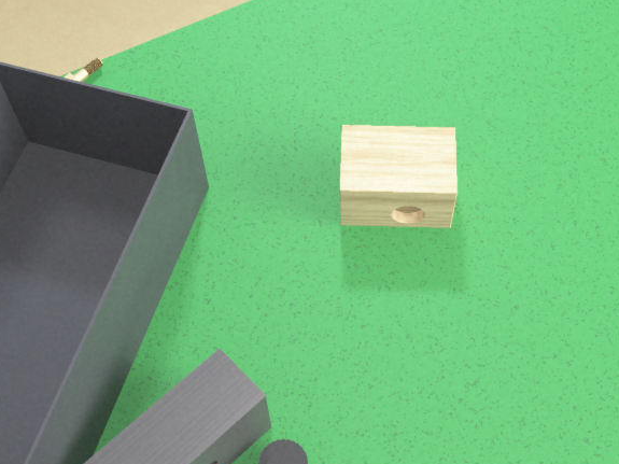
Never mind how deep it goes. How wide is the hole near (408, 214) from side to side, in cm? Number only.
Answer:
2
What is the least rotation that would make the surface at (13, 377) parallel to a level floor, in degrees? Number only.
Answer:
0
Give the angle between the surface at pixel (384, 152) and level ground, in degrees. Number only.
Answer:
0
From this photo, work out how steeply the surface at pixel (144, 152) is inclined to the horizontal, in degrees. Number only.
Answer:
90
